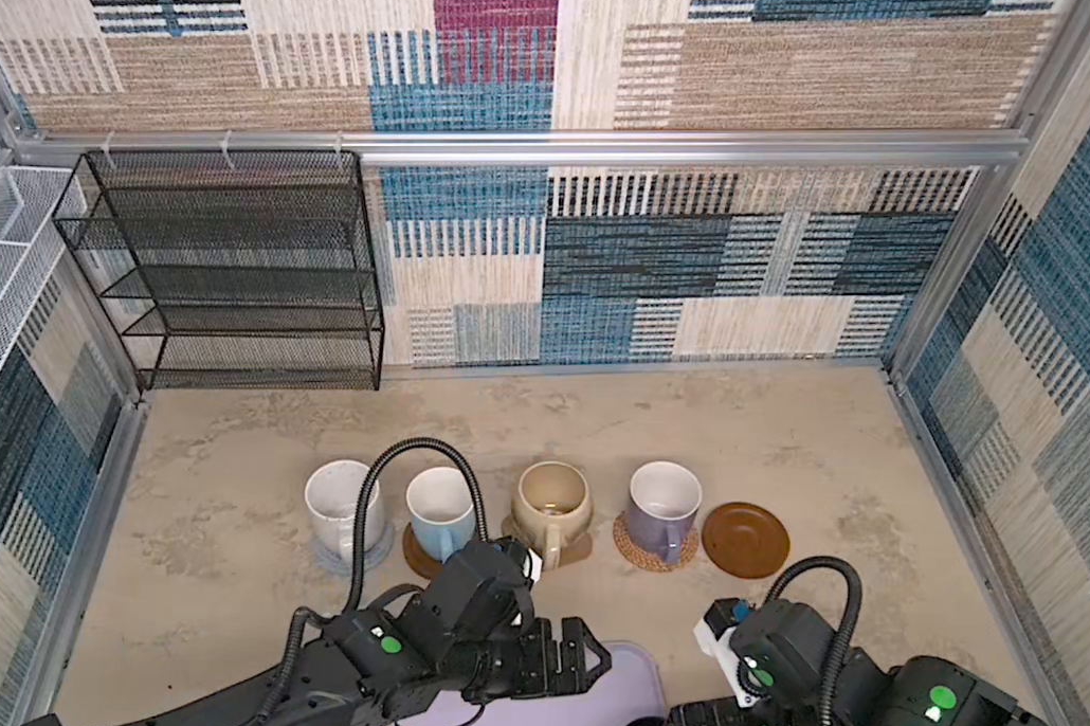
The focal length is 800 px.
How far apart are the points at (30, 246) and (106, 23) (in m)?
0.253
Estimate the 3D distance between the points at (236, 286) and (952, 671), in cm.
97.4
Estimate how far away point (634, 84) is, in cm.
92.2
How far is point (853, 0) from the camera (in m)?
0.853
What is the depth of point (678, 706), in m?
0.664
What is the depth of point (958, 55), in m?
0.904
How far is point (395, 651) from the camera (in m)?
0.586
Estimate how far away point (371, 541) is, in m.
1.010
